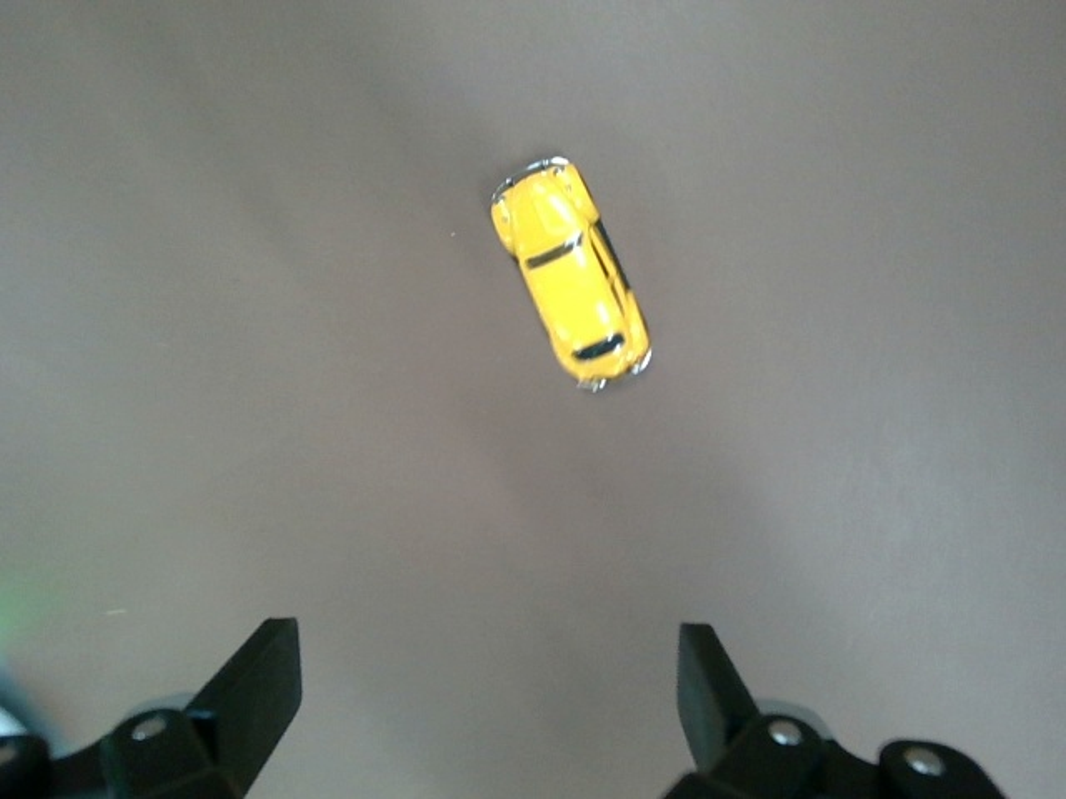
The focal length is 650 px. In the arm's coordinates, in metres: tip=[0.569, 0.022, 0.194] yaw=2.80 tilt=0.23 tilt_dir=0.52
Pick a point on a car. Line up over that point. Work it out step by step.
Car: pixel (545, 215)
Where the gripper would land: (568, 409)
Gap right in the image ~ -0.007 m
Gap up in the image ~ 0.101 m
Image right, in the arm's axes = (cos(yaw), sin(yaw)) = (cos(2.80), sin(2.80)) = (-0.942, 0.335)
Image up, in the arm's axes = (-sin(yaw), cos(yaw)) = (-0.335, -0.942)
Move = gap right * image right + gap up * image up = -0.007 * (-0.942, 0.335) + 0.101 * (-0.335, -0.942) = (-0.027, -0.097) m
Target = tip + move = (0.569, 0.022) + (-0.027, -0.097) = (0.542, -0.075) m
Distance to move = sqrt((-0.027)**2 + (-0.097)**2) = 0.101 m
Already lined up (within 0.02 m)? 0.101 >= 0.02, so no
